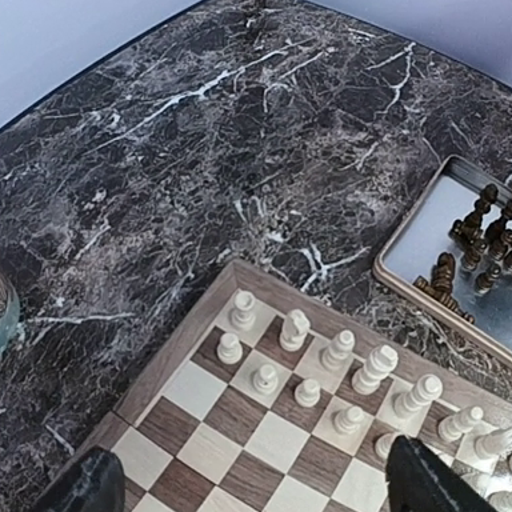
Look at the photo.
**Along the approach vector, what's the offset from the TCP to the board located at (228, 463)? Use cm. Leave out the unit.**
10.8

**By how much, and which way, is the cream-white chessmen located at (383, 358) off to the side of the gripper? Use cm. Leave out the unit. Positive means right.**
7.2

**How far forward is the cream-white chessmen located at (383, 358), measured from the fingertips along where the gripper points? Use cm. Leave out the unit.**
12.6

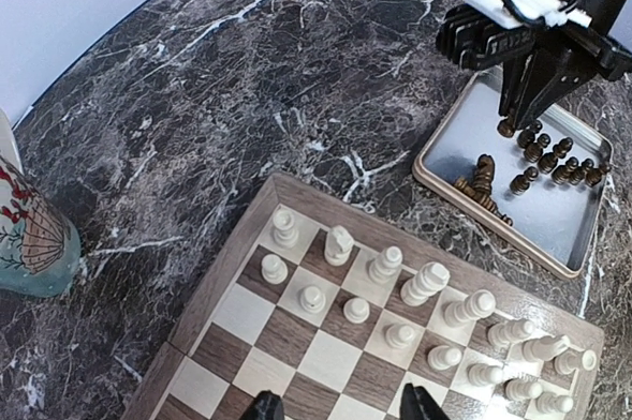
**Along the approach vector, what's the offset from the TCP to the mug? Use cm. Leave out the unit.**
10.8

**By how much, and which way, is the chessboard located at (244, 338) off to the side of the gripper? Use cm. Leave out the unit. Positive means right.**
-5.9

**How far forward is the metal tray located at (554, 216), measured from the fingertips along where the gripper points? Use cm. Leave out the unit.**
19.8

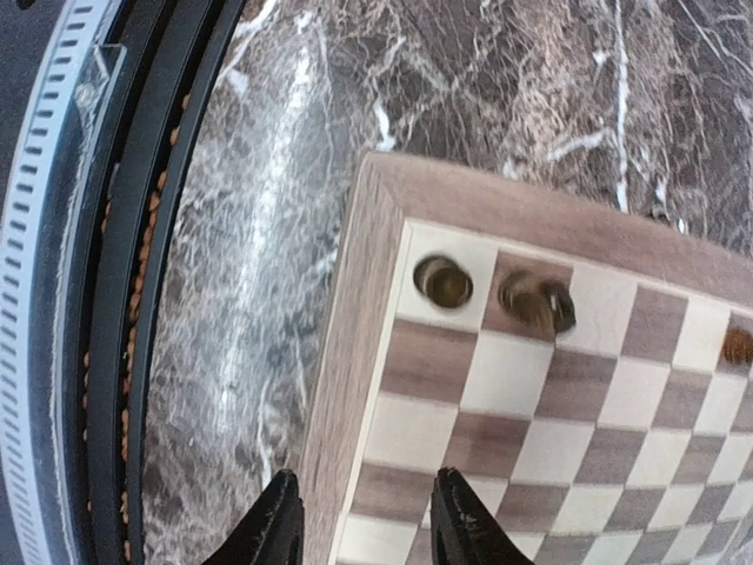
**Along the approach vector, what's the offset from the TCP to the board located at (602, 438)? Use cm. Leave out the unit.**
3.7

**By how much, and which way, is the board off to the side of the gripper? Use cm. Leave out the unit. Use signs: + is right.**
9.9

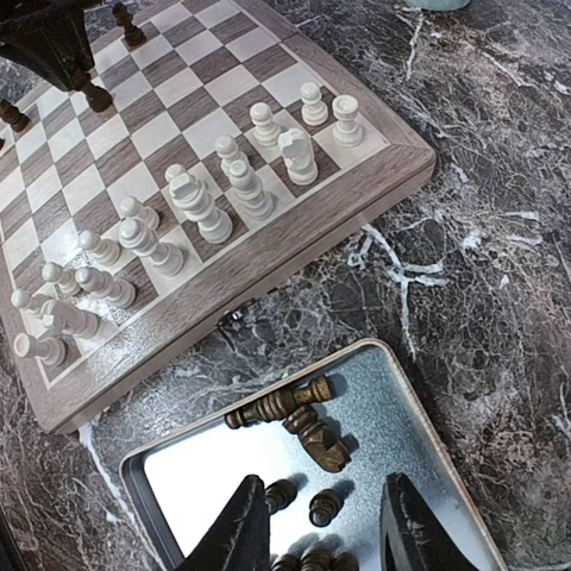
**Along the approach vector, what's the offset from the TCP to the chessboard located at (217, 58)? Use cm. Leave out the unit.**
24.0

**By how much, and which way, is the chessboard off to the side of the gripper? Use cm. Leave out the unit. Use signs: + is right.**
-7.8

